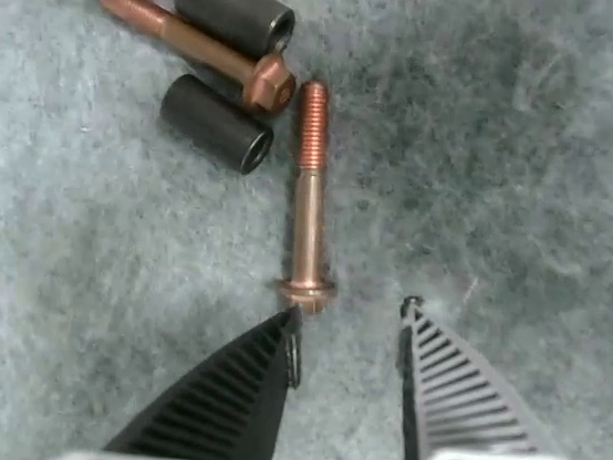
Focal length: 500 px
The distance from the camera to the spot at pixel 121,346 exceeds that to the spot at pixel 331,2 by 4 cm.
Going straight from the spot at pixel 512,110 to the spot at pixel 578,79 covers 2 cm.
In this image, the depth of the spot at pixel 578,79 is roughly 14 cm.
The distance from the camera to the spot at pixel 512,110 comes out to 14 cm.
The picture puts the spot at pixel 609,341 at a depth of 15 cm.
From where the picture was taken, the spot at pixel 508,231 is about 15 cm away.
